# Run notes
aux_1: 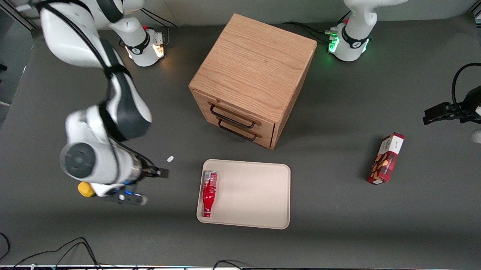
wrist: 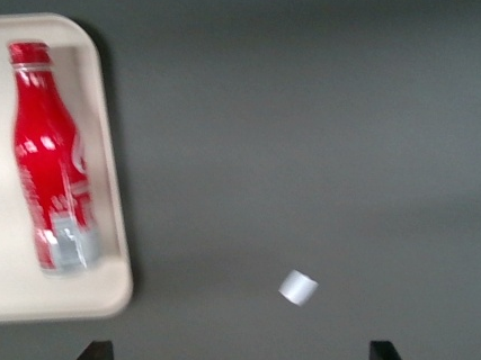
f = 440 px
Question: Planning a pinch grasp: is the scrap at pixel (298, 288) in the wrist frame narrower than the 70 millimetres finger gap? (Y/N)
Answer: Y

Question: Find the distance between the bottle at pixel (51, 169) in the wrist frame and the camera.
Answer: About 327 millimetres from the camera.

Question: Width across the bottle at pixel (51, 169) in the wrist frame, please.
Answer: Maybe 49 millimetres.

